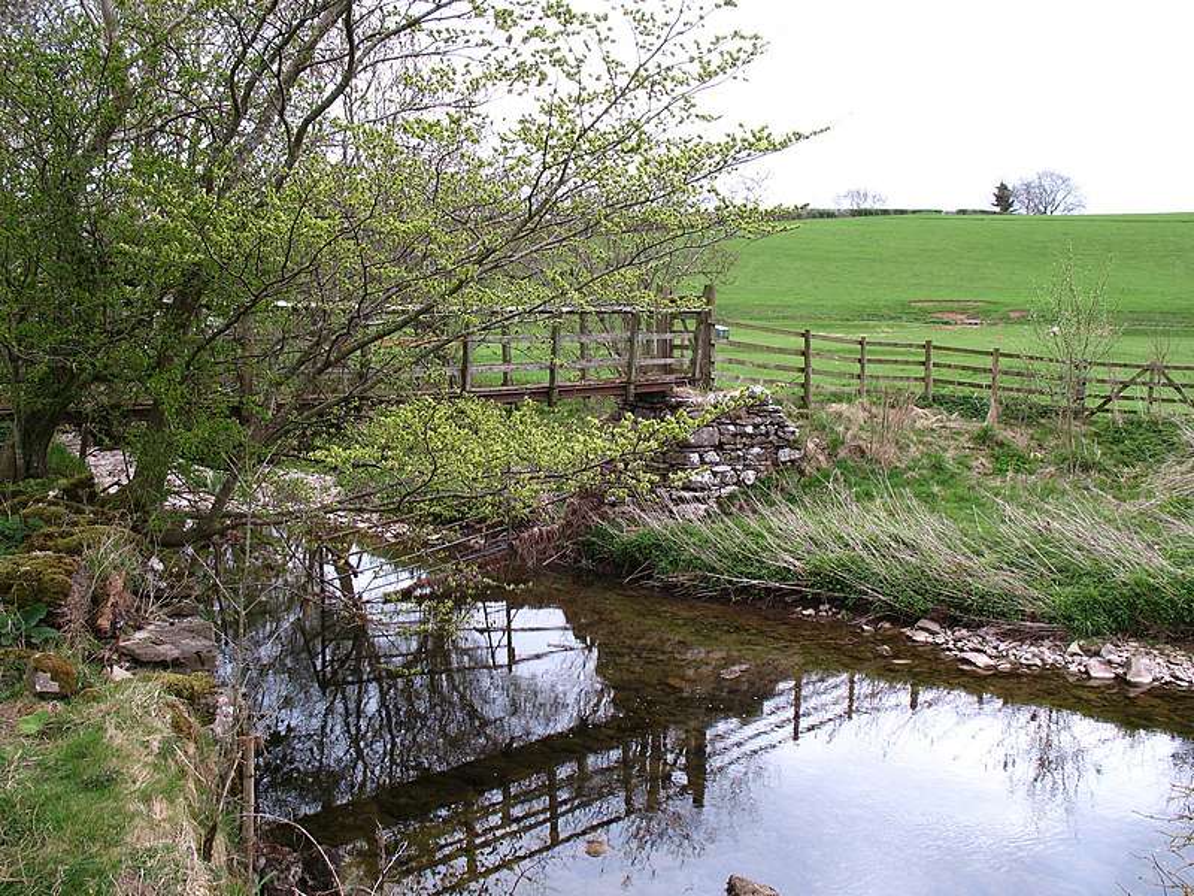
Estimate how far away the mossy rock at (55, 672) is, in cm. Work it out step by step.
Edges: (25, 674), (77, 674)
Real size ≈ 31.2 cm
Size in pixels = 77 - 25 = 52 px
Focal length ≈ 1010 px
Depth = focal length * real size / size in pixels = 1010 * 31.2 / 52 = 606.0 cm
